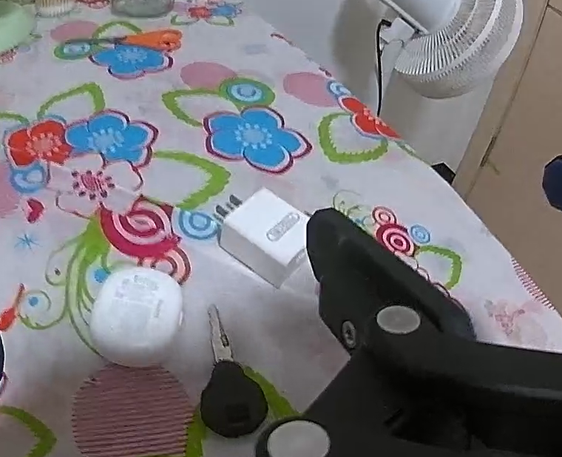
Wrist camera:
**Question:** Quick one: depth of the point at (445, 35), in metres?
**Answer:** 0.663 m

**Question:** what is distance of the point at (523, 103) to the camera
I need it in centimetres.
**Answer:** 110.7 cm

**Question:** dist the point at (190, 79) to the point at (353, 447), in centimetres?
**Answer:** 38.8 cm

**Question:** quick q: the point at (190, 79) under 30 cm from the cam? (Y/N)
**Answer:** N

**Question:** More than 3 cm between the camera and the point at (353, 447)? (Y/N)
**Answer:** Y

